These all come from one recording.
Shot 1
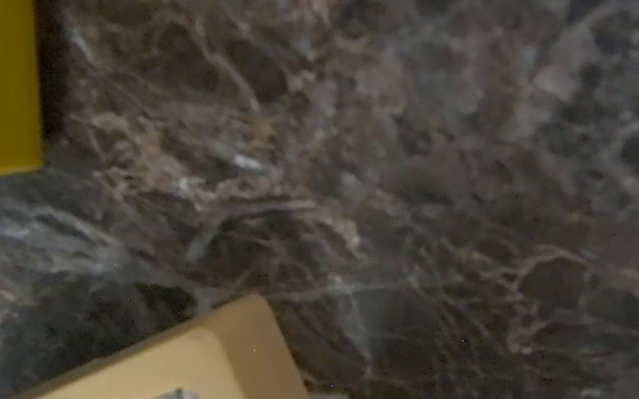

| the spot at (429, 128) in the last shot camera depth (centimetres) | 8.6 |
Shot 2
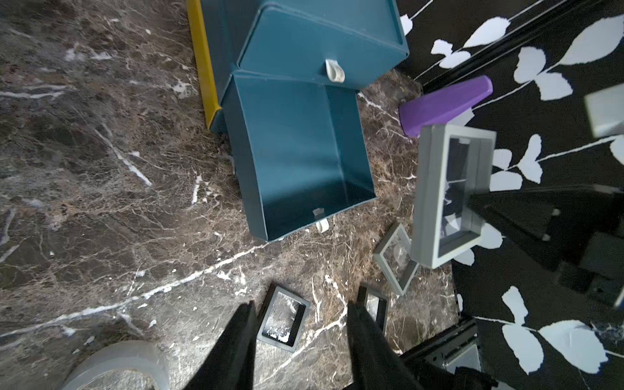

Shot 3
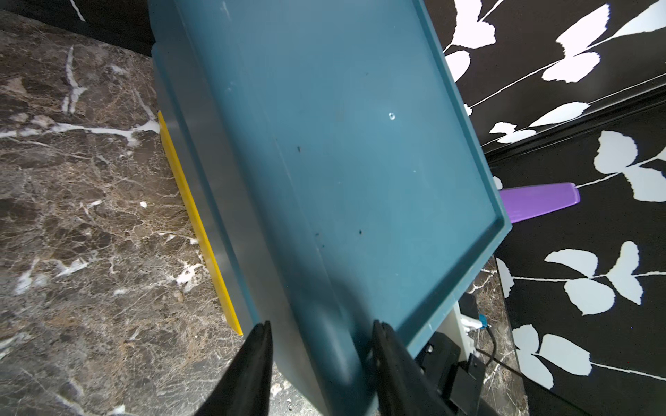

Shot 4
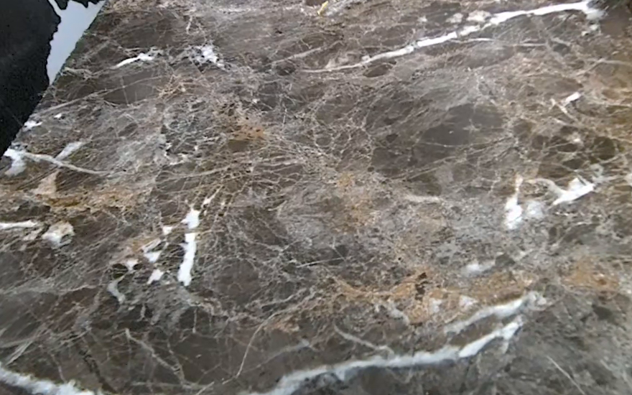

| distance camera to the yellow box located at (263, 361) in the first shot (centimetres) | 8.7 |
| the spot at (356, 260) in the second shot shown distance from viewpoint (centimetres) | 45.1 |
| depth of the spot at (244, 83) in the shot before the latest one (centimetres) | 8.3 |
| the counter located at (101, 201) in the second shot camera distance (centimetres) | 25.4 |
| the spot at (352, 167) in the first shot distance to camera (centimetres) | 9.0 |
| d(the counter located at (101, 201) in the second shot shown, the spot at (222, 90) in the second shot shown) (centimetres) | 18.6 |
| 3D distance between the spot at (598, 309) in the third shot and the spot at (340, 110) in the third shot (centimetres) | 77.3 |
